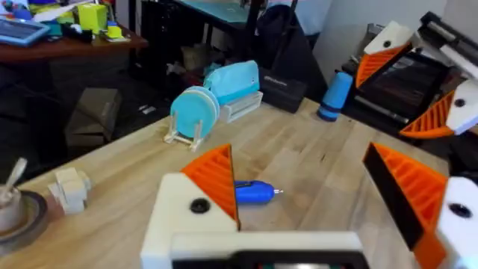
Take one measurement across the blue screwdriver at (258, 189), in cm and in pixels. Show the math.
Physical size ≈ 4.5 cm
Edge pixels: (258, 181), (259, 203)
Size in pixels = √((259 - 258)² + (203 - 181)²) = 22 px
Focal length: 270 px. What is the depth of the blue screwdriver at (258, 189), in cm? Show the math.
Distance from the camera = focal length · physical size / size in pixels = 270 · 4.5 / 22 = 55.2 cm
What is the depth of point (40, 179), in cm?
51.3
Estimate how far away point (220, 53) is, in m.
2.703
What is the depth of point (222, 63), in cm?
249.5
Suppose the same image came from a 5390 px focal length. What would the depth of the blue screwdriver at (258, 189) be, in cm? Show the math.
Distance from the camera = focal length · physical size / size in pixels = 5390 · 4.5 / 22 = 1102.5 cm
